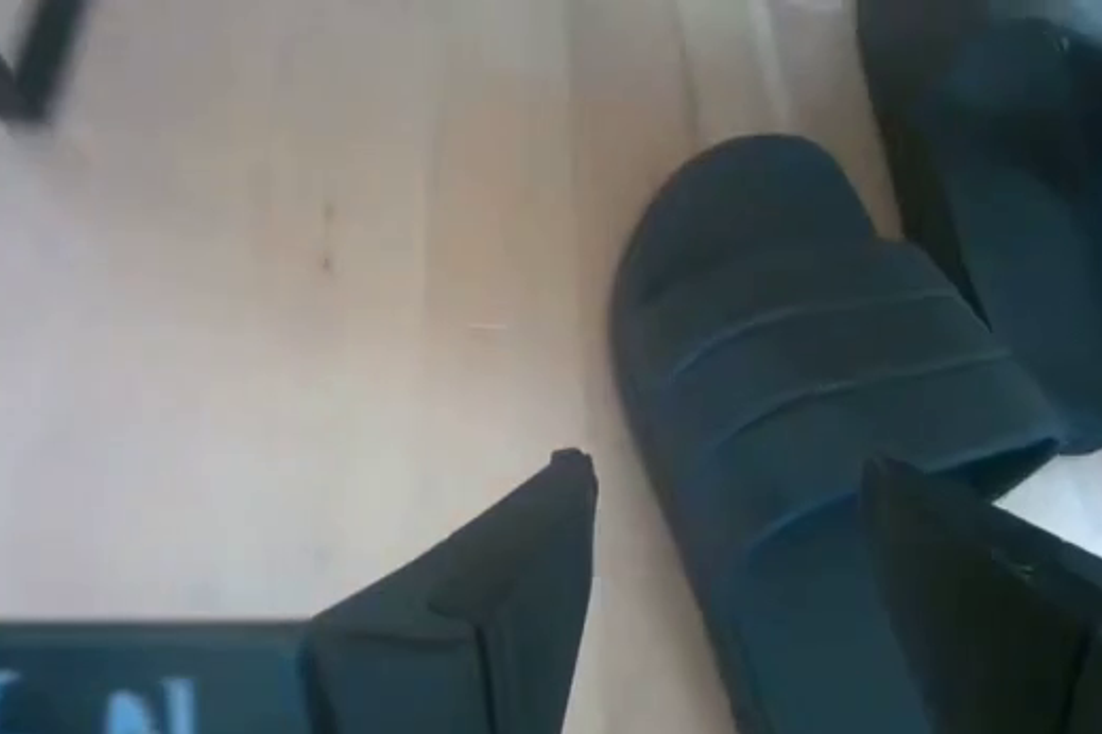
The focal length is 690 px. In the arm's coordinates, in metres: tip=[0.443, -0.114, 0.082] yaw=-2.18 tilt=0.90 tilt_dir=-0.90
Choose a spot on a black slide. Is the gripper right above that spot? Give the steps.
Black slide: at (810, 359)
Spot straight below the gripper: (575, 599)
Error right in the picture ≈ 0.044 m
Error up in the picture ≈ 0.051 m
Picture right, in the arm's axes = (cos(yaw), sin(yaw)) = (cos(-2.18), sin(-2.18)) = (-0.572, -0.820)
Picture up, in the arm's axes = (-sin(yaw), cos(yaw)) = (0.820, -0.572)
Move = error right · picture right + error up · picture up = 0.044 · (-0.572, -0.820) + 0.051 · (0.820, -0.572) = (0.017, -0.065) m
New position = tip + move = (0.443, -0.114) + (0.017, -0.065) = (0.460, -0.179) m
Distance to move = √(0.017² + (-0.065)²) = 0.067 m
Lined up (within 0.02 m)? 0.067 ≥ 0.02, so no
